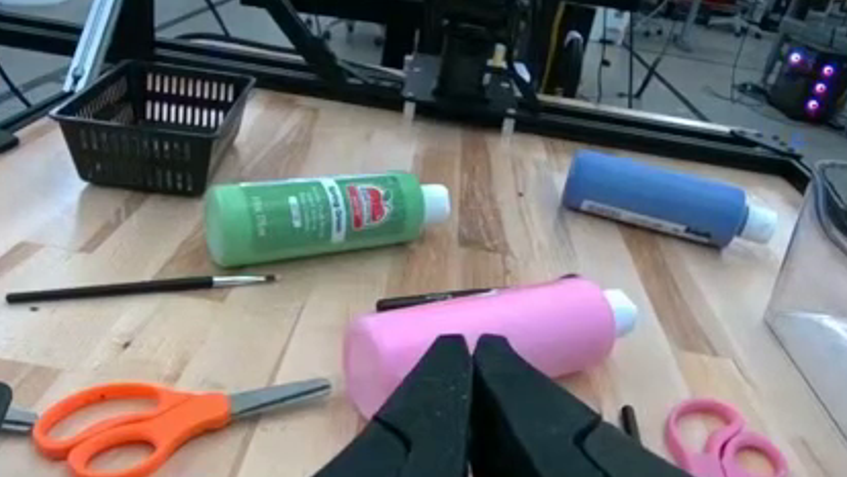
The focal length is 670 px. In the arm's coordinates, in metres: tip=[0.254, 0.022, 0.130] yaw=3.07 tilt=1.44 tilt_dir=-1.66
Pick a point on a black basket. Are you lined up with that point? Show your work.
Black basket: pixel (172, 138)
Going straight down, the gripper lands: below the picture
Error right in the picture ≈ -0.150 m
Error up in the picture ≈ 0.337 m
Picture right, in the arm's axes = (cos(yaw), sin(yaw)) = (cos(3.07), sin(3.07)) = (-0.997, 0.072)
Picture up, in the arm's axes = (-sin(yaw), cos(yaw)) = (-0.072, -0.997)
Move = error right × picture right + error up × picture up = -0.150 × (-0.997, 0.072) + 0.337 × (-0.072, -0.997) = (0.125, -0.347) m
Target = tip + move = (0.254, 0.022) + (0.125, -0.347) = (0.379, -0.325) m
Distance to move = √(0.125² + (-0.347)²) = 0.369 m
Lined up (within 0.02 m)? 0.369 ≥ 0.02, so no
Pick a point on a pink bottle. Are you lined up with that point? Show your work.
Pink bottle: pixel (559, 318)
Going straight down, the gripper lands: below the picture
Error right in the picture ≈ 0.085 m
Error up in the picture ≈ 0.190 m
Picture right, in the arm's axes = (cos(yaw), sin(yaw)) = (cos(3.07), sin(3.07)) = (-0.997, 0.072)
Picture up, in the arm's axes = (-sin(yaw), cos(yaw)) = (-0.072, -0.997)
Move = error right × picture right + error up × picture up = 0.085 × (-0.997, 0.072) + 0.190 × (-0.072, -0.997) = (-0.098, -0.183) m
Target = tip + move = (0.254, 0.022) + (-0.098, -0.183) = (0.156, -0.161) m
Distance to move = √((-0.098)² + (-0.183)²) = 0.208 m
Lined up (within 0.02 m)? 0.208 ≥ 0.02, so no
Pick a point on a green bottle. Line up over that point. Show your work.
Green bottle: pixel (295, 218)
Going straight down, the gripper lands: below the picture
Error right in the picture ≈ -0.058 m
Error up in the picture ≈ 0.271 m
Picture right, in the arm's axes = (cos(yaw), sin(yaw)) = (cos(3.07), sin(3.07)) = (-0.997, 0.072)
Picture up, in the arm's axes = (-sin(yaw), cos(yaw)) = (-0.072, -0.997)
Move = error right × picture right + error up × picture up = -0.058 × (-0.997, 0.072) + 0.271 × (-0.072, -0.997) = (0.038, -0.274) m
Target = tip + move = (0.254, 0.022) + (0.038, -0.274) = (0.292, -0.252) m
Distance to move = √(0.038² + (-0.274)²) = 0.277 m
Lined up before the move (within 0.02 m)? 0.277 ≥ 0.02, so no
